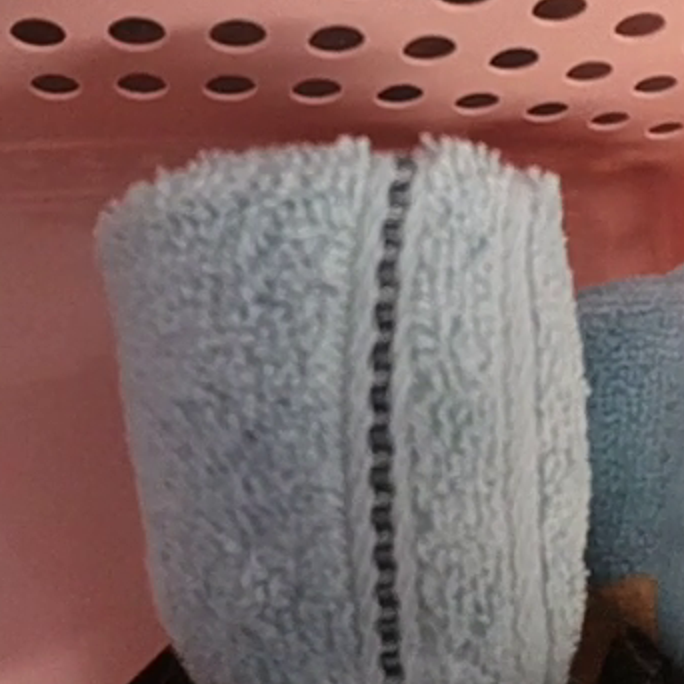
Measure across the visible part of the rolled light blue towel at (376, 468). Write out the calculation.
Real size ≈ 4.9 cm
Opposite edges: (140, 497), (587, 443)
Size in the image = sqrt((587 - 140)^2 + (497 - 443)^2) = 450 px
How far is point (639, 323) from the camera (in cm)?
8.7
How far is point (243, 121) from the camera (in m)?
0.11
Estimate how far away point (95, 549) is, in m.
0.11
